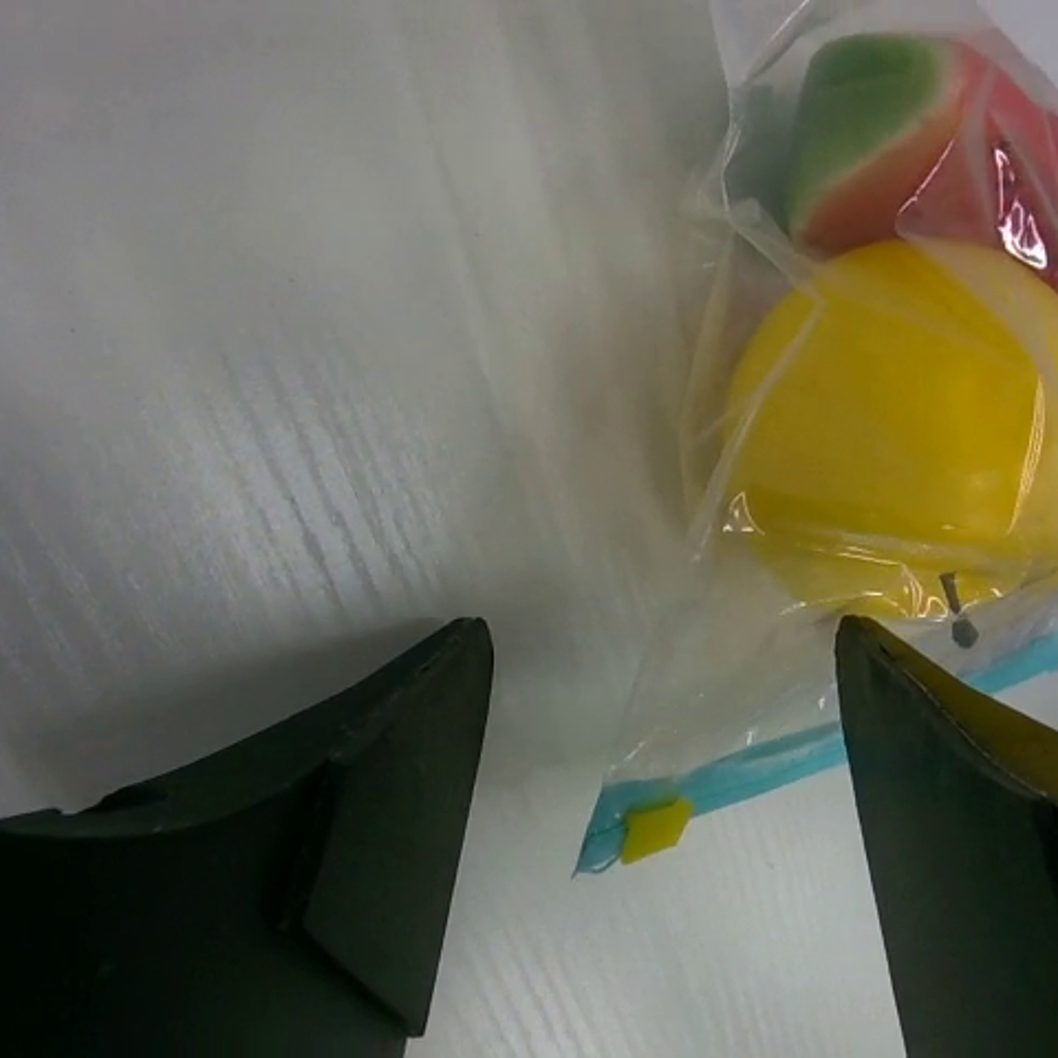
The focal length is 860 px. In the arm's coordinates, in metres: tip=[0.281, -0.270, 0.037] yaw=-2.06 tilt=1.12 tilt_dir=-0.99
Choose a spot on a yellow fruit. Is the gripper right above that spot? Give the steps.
Yellow fruit: pixel (929, 424)
Going straight down, the gripper lands at: (572, 633)
Offset right in the image: about 0.025 m
Offset up in the image: about 0.036 m
Image right, in the arm's axes = (cos(yaw), sin(yaw)) = (cos(-2.06), sin(-2.06)) = (-0.470, -0.883)
Image up, in the arm's axes = (-sin(yaw), cos(yaw)) = (0.883, -0.470)
Move = offset right * image right + offset up * image up = 0.025 * (-0.470, -0.883) + 0.036 * (0.883, -0.470) = (0.020, -0.039) m
Target = tip + move = (0.281, -0.270) + (0.020, -0.039) = (0.301, -0.309) m
Length of the move = sqrt(0.020^2 + (-0.039)^2) = 0.044 m
Lined up (within 0.02 m)? 0.044 >= 0.02, so no
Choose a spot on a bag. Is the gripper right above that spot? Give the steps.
Bag: pixel (962, 391)
Going straight down, the gripper lands at: (572, 633)
Offset right in the image: about 0.029 m
Offset up in the image: about 0.041 m
Image right, in the arm's axes = (cos(yaw), sin(yaw)) = (cos(-2.06), sin(-2.06)) = (-0.470, -0.883)
Image up, in the arm's axes = (-sin(yaw), cos(yaw)) = (0.883, -0.470)
Move = offset right * image right + offset up * image up = 0.029 * (-0.470, -0.883) + 0.041 * (0.883, -0.470) = (0.023, -0.045) m
Target = tip + move = (0.281, -0.270) + (0.023, -0.045) = (0.304, -0.315) m
Length of the move = sqrt(0.023^2 + (-0.045)^2) = 0.051 m
Lined up (within 0.02 m)? 0.051 >= 0.02, so no
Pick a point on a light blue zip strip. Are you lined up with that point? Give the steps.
Light blue zip strip: pixel (741, 776)
Going straight down, the gripper lands at: (572, 633)
Offset right in the image: about 0.045 m
Offset up in the image: about -0.035 m
Image right, in the arm's axes = (cos(yaw), sin(yaw)) = (cos(-2.06), sin(-2.06)) = (-0.470, -0.883)
Image up, in the arm's axes = (-sin(yaw), cos(yaw)) = (0.883, -0.470)
Move = offset right * image right + offset up * image up = 0.045 * (-0.470, -0.883) + (-0.035) * (0.883, -0.470) = (-0.052, -0.023) m
Target = tip + move = (0.281, -0.270) + (-0.052, -0.023) = (0.229, -0.293) m
Length of the move = sqrt((-0.052)^2 + (-0.023)^2) = 0.057 m
Lined up (within 0.02 m)? 0.057 >= 0.02, so no
